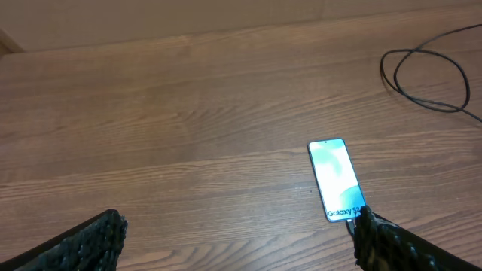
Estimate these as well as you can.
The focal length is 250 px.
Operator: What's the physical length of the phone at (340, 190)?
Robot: It's 15.7 centimetres long.
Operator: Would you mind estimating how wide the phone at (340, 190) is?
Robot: Best guess: 7.6 centimetres.
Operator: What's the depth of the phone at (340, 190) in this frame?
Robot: Somewhere near 45.7 centimetres.
